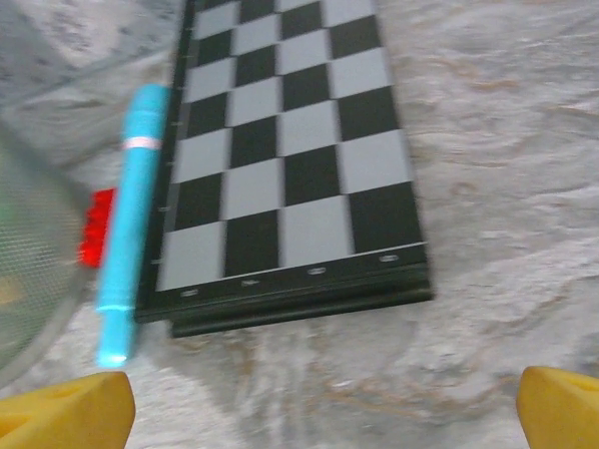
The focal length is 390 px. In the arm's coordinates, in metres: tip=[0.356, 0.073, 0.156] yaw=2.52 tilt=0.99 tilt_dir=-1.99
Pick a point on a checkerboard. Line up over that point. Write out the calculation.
Checkerboard: at (283, 200)
Going straight down, the gripper lands at: (402, 427)
Offset right in the image ~ -0.053 m
Offset up in the image ~ 0.126 m
Image right, in the arm's axes = (cos(yaw), sin(yaw)) = (cos(2.52), sin(2.52)) = (-0.813, 0.582)
Image up, in the arm's axes = (-sin(yaw), cos(yaw)) = (-0.582, -0.813)
Move = offset right * image right + offset up * image up = -0.053 * (-0.813, 0.582) + 0.126 * (-0.582, -0.813) = (-0.030, -0.133) m
Target = tip + move = (0.356, 0.073) + (-0.030, -0.133) = (0.326, -0.060) m
Distance to move = sqrt((-0.030)**2 + (-0.133)**2) = 0.136 m
Lined up already (within 0.02 m)? 0.136 >= 0.02, so no
